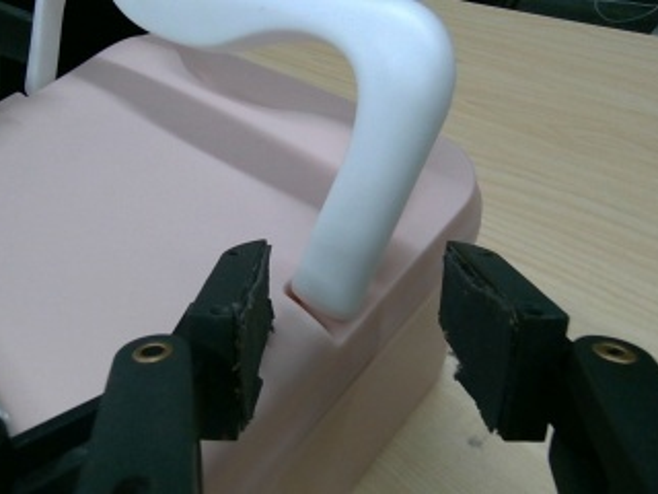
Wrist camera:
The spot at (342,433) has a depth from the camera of 15.5 cm.
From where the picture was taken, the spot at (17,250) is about 15.2 cm away.
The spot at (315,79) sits 45.6 cm from the camera.
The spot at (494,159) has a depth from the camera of 35.2 cm.
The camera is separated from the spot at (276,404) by 9.7 cm.
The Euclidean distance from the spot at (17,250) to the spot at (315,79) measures 36.2 cm.
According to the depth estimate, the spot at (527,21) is 47.2 cm from the camera.
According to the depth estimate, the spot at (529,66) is 42.2 cm from the camera.
